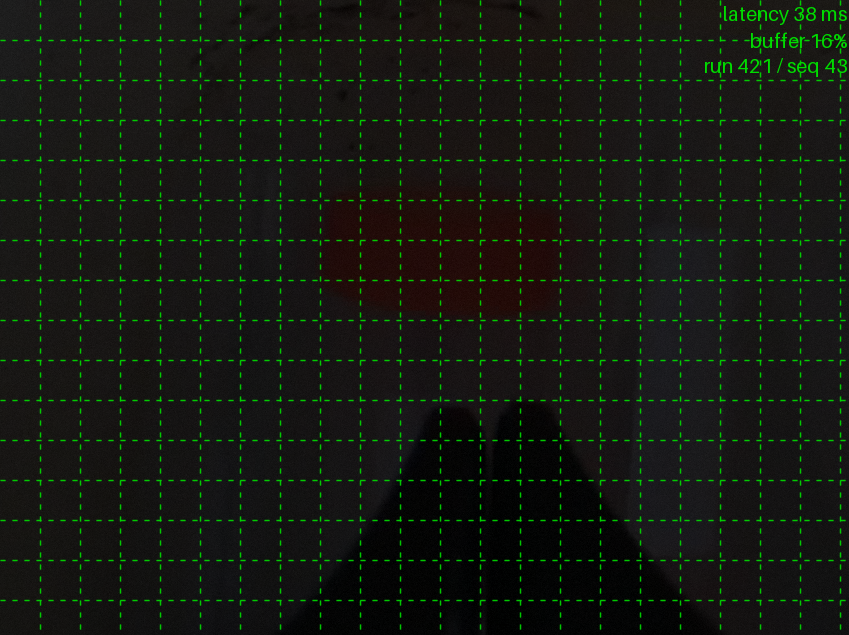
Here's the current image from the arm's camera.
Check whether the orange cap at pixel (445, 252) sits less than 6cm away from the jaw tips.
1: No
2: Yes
2
